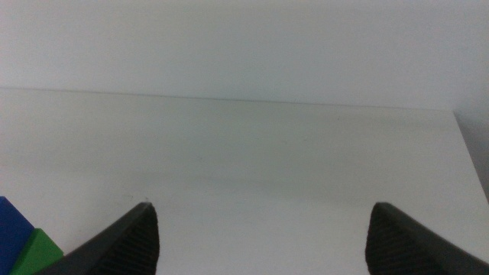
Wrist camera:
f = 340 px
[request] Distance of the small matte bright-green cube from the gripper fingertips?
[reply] 11.5 inches in a straight line.
